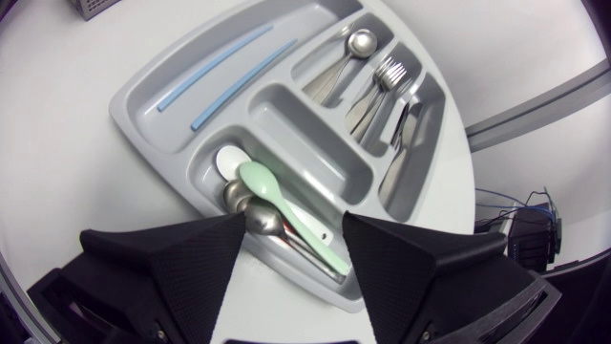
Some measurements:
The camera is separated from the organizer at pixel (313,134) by 19.5 centimetres.
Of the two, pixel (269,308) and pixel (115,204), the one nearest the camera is pixel (115,204).
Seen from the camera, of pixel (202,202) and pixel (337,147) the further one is pixel (337,147).
